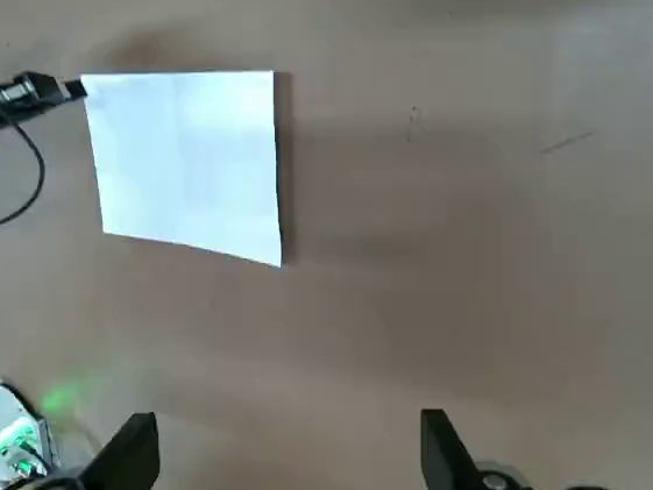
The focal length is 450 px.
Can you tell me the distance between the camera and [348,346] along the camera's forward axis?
0.525 metres

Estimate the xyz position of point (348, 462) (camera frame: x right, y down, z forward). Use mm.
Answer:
(29, 282, 575)

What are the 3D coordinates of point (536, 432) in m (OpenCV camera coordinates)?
(0.216, 0.194, 0.462)

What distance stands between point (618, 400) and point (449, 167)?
27.0 centimetres

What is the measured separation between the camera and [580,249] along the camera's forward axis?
1.299 feet

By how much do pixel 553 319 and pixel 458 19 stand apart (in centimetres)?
28.2

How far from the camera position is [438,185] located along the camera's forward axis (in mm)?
430

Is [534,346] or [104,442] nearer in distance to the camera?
[534,346]

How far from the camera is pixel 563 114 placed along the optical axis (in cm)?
37.2

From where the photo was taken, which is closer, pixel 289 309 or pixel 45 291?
pixel 289 309

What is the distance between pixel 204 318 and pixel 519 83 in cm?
46.3

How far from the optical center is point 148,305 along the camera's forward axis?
64.9 centimetres

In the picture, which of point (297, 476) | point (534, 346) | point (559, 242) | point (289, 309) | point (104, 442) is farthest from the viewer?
point (104, 442)

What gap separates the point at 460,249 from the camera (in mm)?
440

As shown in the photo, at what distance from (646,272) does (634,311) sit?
36 millimetres

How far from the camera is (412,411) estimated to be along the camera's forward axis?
51.4 centimetres

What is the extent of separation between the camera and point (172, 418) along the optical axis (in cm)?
70.3

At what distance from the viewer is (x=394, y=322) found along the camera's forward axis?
1.612ft

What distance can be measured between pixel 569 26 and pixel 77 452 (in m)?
1.030

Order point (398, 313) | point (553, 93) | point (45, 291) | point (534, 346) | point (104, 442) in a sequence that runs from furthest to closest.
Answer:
1. point (104, 442)
2. point (45, 291)
3. point (398, 313)
4. point (534, 346)
5. point (553, 93)

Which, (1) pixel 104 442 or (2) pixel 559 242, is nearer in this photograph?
(2) pixel 559 242

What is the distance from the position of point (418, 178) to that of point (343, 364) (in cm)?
23.9

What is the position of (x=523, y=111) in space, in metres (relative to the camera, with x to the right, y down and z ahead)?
(0.165, -0.113, 0.383)
